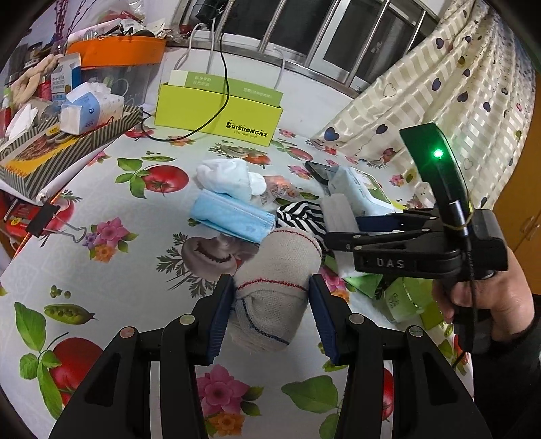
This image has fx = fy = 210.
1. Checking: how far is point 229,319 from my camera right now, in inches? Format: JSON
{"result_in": 4}
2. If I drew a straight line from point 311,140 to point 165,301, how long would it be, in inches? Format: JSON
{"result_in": 24}
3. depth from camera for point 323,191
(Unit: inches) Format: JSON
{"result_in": 15}
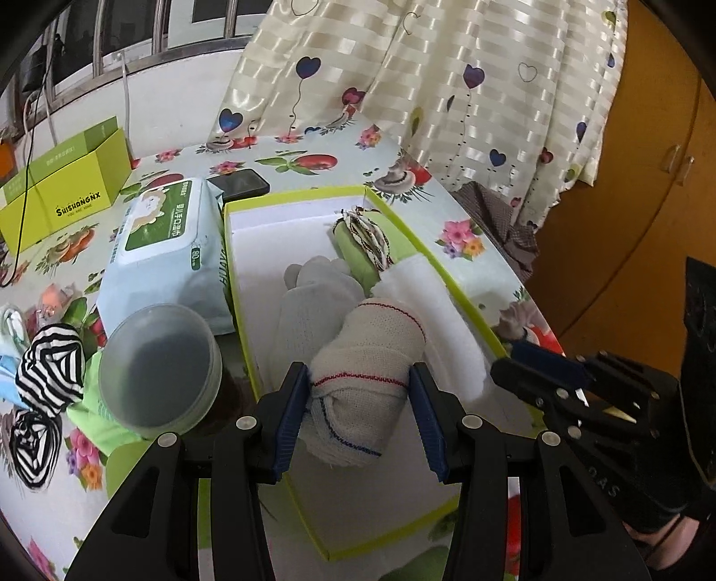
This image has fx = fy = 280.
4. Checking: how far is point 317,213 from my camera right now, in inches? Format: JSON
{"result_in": 11}
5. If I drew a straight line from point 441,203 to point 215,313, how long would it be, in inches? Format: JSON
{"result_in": 11}
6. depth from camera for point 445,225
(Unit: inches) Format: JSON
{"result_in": 12}
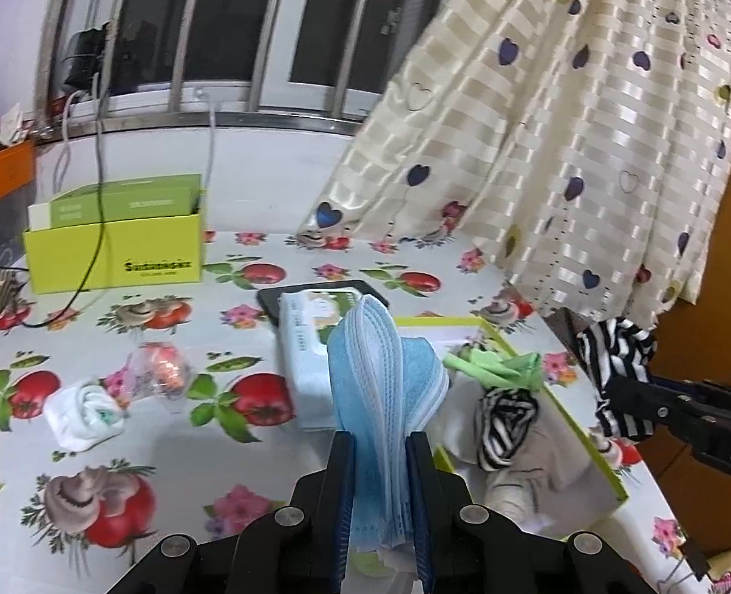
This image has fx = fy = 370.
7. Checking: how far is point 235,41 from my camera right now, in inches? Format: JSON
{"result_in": 22}
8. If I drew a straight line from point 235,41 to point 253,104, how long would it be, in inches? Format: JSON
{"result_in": 7}
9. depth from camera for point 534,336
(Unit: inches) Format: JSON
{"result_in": 18}
